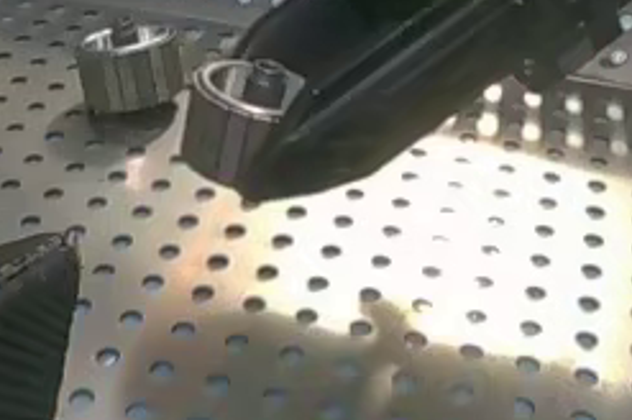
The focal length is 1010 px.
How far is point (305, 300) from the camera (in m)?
0.269
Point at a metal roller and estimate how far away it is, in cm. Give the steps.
Pixel: (131, 62)
Opposite edges: (79, 79), (180, 51)
Span in the image = √((180 − 79)² + (79 − 51)²) = 105 px
Real span ≈ 3.4 cm
Distance from the camera = focal length × real span / span in the image = 1010 × 3.4 / 105 = 32.7 cm
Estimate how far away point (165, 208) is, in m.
0.298
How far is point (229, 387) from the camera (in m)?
0.244
